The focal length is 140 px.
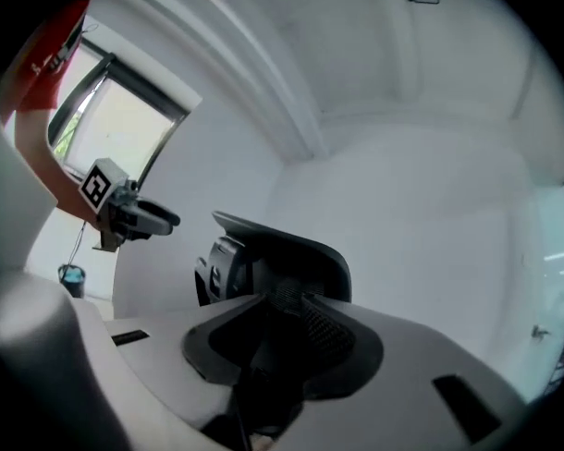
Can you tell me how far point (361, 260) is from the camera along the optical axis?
89.9 centimetres

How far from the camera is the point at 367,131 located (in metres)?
1.214

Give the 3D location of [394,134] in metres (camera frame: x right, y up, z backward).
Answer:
(1.164, 0.940, -1.037)

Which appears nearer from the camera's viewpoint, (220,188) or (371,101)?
(220,188)

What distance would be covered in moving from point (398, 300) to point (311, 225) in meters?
0.868

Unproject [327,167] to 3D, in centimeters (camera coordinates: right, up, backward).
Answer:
(46.3, 58.5, -130.6)

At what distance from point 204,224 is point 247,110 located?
104.7cm

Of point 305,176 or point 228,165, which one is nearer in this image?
point 228,165

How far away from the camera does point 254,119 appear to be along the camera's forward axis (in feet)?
3.601

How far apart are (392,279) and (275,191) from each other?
1324 mm

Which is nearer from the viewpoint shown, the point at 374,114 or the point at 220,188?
the point at 220,188

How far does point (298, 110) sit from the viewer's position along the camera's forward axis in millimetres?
956

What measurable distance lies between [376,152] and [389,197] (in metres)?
0.509

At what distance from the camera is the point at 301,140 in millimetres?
1261

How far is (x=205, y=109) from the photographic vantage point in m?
0.748

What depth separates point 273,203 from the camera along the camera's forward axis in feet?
4.760

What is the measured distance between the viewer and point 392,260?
2.586ft
